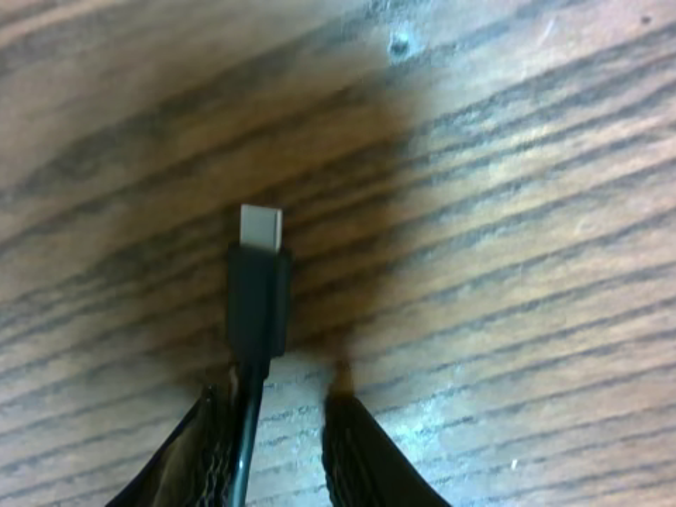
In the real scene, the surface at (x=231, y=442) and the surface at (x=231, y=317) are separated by 2.4 cm, point to point.
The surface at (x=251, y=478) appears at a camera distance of 10.0 cm.
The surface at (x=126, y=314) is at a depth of 8.7 cm.
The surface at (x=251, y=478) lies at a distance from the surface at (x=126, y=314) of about 4.6 cm.
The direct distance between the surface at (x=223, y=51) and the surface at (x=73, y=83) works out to 2.7 cm.
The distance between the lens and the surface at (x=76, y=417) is 9.3 cm.
